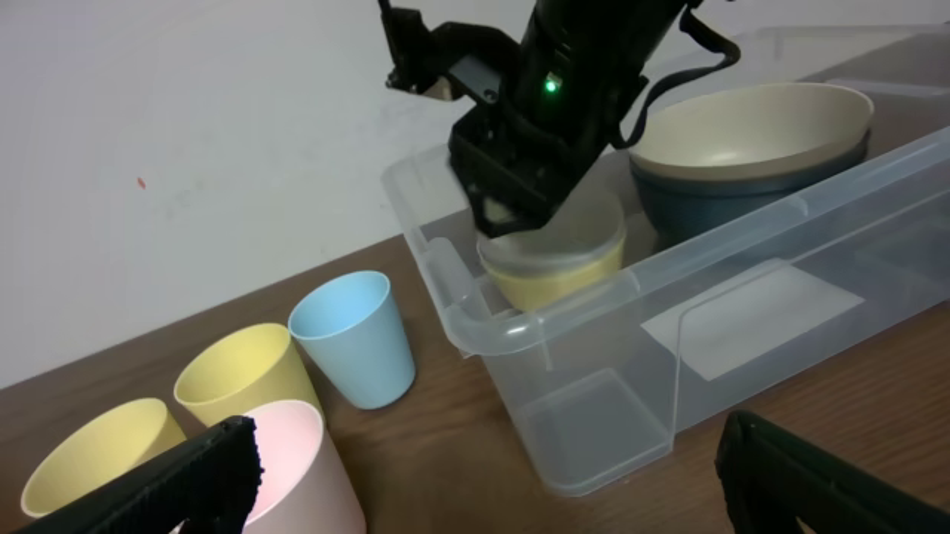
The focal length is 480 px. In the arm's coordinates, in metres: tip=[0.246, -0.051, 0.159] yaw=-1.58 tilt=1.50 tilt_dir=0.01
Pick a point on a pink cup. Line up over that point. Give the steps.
Pink cup: at (308, 503)
Going straight down, the gripper lands: below the image
Gap right in the image ≈ -0.107 m
Gap up in the image ≈ 0.069 m
Image right, in the arm's axes = (cos(yaw), sin(yaw)) = (cos(-1.58), sin(-1.58)) = (-0.009, -1.000)
Image up, in the arm's axes = (-sin(yaw), cos(yaw)) = (1.000, -0.009)
Move = gap right · image right + gap up · image up = -0.107 · (-0.009, -1.000) + 0.069 · (1.000, -0.009) = (0.070, 0.106) m
New position = tip + move = (0.246, -0.051) + (0.070, 0.106) = (0.316, 0.055) m
Length of the move = √(0.070² + 0.106²) = 0.127 m
Already lined up (within 0.02 m)? 0.127 ≥ 0.02, so no
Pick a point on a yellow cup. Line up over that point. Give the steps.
Yellow cup: at (134, 432)
Going straight down, the gripper lands: below the image
Gap right in the image ≈ -0.256 m
Gap up in the image ≈ 0.145 m
Image right, in the arm's axes = (cos(yaw), sin(yaw)) = (cos(-1.58), sin(-1.58)) = (-0.009, -1.000)
Image up, in the arm's axes = (-sin(yaw), cos(yaw)) = (1.000, -0.009)
Move = gap right · image right + gap up · image up = -0.256 · (-0.009, -1.000) + 0.145 · (1.000, -0.009) = (0.147, 0.255) m
New position = tip + move = (0.246, -0.051) + (0.147, 0.255) = (0.393, 0.204) m
Length of the move = √(0.147² + 0.255²) = 0.294 m
Already lined up (within 0.02 m)? 0.294 ≥ 0.02, so no
